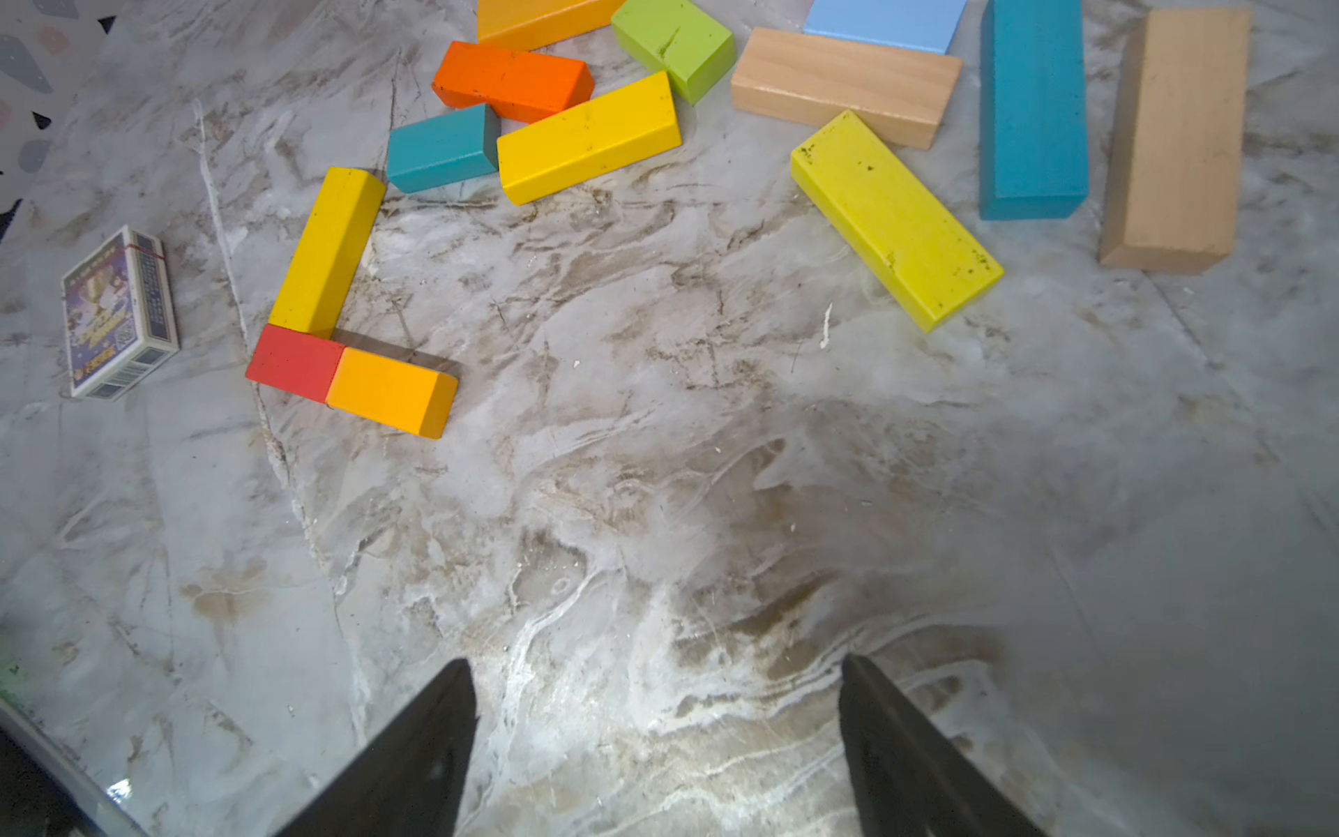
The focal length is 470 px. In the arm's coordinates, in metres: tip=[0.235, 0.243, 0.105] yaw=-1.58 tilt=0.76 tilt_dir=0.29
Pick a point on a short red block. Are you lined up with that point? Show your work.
Short red block: at (295, 361)
Where the gripper would land if lowered straight down: (727, 621)
Error right in the picture ≈ -0.216 m
Error up in the picture ≈ 0.111 m
Picture right, in the arm's axes = (cos(yaw), sin(yaw)) = (cos(-1.58), sin(-1.58)) = (-0.009, -1.000)
Picture up, in the arm's axes = (-sin(yaw), cos(yaw)) = (1.000, -0.009)
Move = error right × picture right + error up × picture up = -0.216 × (-0.009, -1.000) + 0.111 × (1.000, -0.009) = (0.113, 0.215) m
Goal = tip + move = (0.235, 0.243) + (0.113, 0.215) = (0.348, 0.458) m
Distance to move = √(0.113² + 0.215²) = 0.243 m
Lined up (within 0.02 m)? 0.243 ≥ 0.02, so no
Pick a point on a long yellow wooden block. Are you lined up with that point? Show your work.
Long yellow wooden block: at (314, 291)
Where the gripper would land if lowered straight down: (727, 621)
Error right in the picture ≈ -0.213 m
Error up in the picture ≈ 0.148 m
Picture right, in the arm's axes = (cos(yaw), sin(yaw)) = (cos(-1.58), sin(-1.58)) = (-0.009, -1.000)
Picture up, in the arm's axes = (-sin(yaw), cos(yaw)) = (1.000, -0.009)
Move = error right × picture right + error up × picture up = -0.213 × (-0.009, -1.000) + 0.148 × (1.000, -0.009) = (0.150, 0.212) m
Goal = tip + move = (0.235, 0.243) + (0.150, 0.212) = (0.385, 0.455) m
Distance to move = √(0.150² + 0.212²) = 0.260 m
Lined up (within 0.02 m)? 0.260 ≥ 0.02, so no
